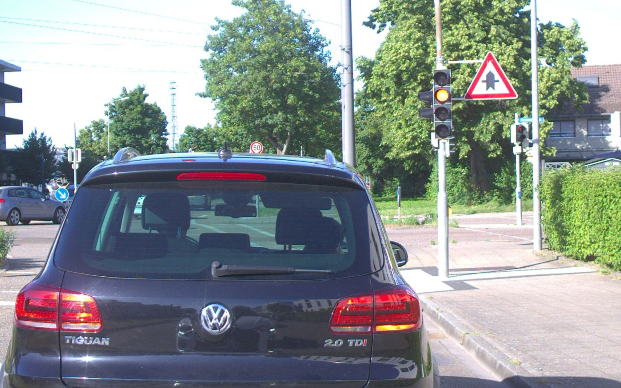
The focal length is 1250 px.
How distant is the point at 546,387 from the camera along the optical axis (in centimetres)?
886

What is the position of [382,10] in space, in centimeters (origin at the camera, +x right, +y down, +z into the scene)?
(305, -773, 5294)

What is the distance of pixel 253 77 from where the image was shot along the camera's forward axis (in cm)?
6789

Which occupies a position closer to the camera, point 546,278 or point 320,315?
point 320,315

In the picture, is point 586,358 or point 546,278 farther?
point 546,278

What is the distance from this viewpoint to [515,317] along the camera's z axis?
43.9 feet

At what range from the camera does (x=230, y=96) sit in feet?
221

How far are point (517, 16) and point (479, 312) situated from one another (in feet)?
122

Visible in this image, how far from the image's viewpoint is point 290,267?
4.78m

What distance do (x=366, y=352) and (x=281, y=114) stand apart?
63.3m

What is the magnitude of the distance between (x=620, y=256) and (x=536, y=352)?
29.5 ft

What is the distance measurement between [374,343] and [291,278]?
1.36 ft

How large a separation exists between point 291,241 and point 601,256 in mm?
16581

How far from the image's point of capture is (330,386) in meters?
4.61

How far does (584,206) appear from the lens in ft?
67.8

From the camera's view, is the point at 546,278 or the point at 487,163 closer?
the point at 546,278

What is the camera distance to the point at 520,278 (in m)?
18.9

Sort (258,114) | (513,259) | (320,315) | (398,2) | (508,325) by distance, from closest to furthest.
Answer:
(320,315)
(508,325)
(513,259)
(398,2)
(258,114)

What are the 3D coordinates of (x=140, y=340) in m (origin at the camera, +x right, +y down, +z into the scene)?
(-0.64, 0.55, 4.67)

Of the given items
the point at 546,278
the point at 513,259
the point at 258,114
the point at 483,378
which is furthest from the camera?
the point at 258,114

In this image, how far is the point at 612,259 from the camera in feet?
64.2

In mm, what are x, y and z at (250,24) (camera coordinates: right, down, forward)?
(-3328, -9306, 68755)

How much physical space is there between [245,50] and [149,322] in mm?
64188
